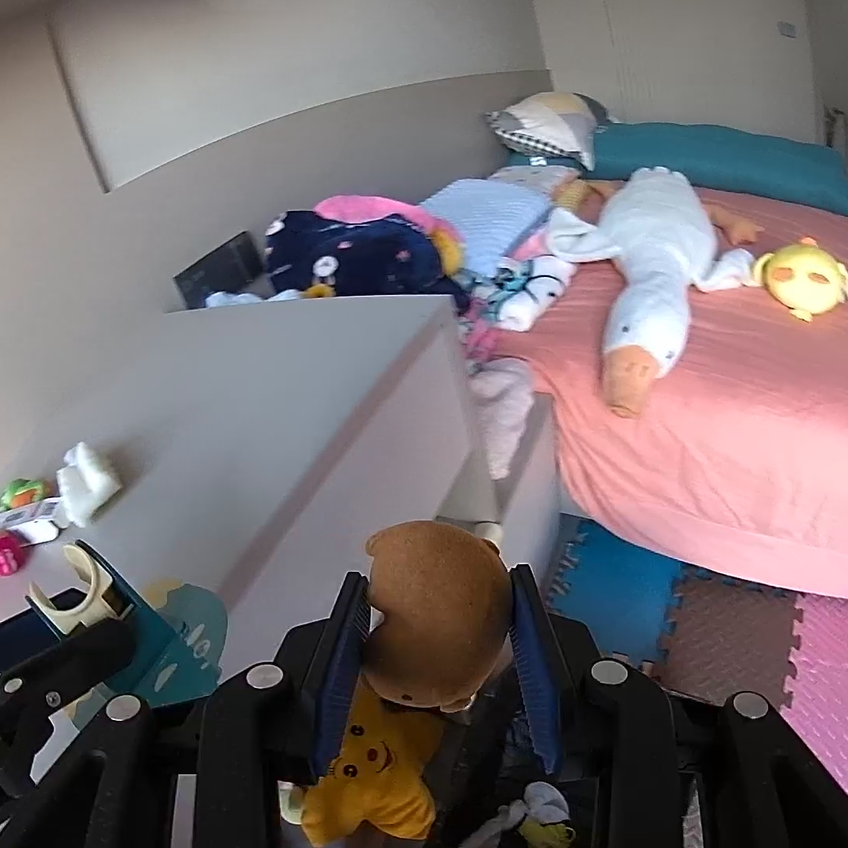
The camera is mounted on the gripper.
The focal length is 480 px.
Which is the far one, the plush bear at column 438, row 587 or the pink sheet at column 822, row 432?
The pink sheet lies farther out.

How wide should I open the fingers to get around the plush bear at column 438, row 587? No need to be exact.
Around 3 centimeters, I'd say.

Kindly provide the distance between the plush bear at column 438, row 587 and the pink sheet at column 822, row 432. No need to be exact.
They're about 76 centimeters apart.

